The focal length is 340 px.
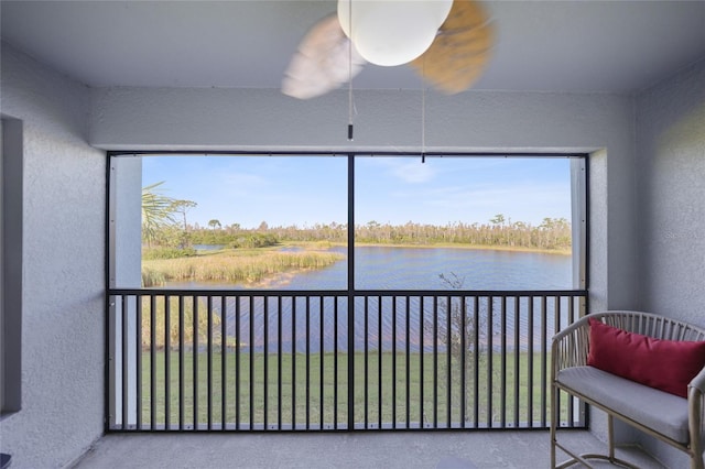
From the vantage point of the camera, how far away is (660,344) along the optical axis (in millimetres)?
1791

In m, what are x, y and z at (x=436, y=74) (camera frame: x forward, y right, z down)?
(1.56, 0.39, -0.75)

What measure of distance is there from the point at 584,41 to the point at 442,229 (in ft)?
4.32

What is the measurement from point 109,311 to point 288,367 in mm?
1330

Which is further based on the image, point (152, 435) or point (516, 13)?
point (152, 435)

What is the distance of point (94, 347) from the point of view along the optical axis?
227cm

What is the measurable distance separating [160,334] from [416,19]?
263cm

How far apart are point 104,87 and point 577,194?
339 centimetres

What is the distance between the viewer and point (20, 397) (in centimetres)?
177

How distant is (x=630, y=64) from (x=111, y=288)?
3.59m

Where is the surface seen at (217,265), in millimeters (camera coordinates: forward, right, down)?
(2457, -987, 230)

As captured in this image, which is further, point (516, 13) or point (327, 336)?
point (327, 336)

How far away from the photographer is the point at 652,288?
2.18 meters

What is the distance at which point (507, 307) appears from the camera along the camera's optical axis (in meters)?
2.48

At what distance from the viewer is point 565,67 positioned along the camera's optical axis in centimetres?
195

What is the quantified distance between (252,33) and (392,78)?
879 mm

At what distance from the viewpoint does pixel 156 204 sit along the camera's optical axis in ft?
8.13

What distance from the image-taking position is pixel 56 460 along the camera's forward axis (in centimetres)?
196

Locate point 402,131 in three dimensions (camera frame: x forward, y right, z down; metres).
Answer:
(2.28, 0.34, -0.70)

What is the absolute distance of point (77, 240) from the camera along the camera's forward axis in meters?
2.12

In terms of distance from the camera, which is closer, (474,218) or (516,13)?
(516,13)
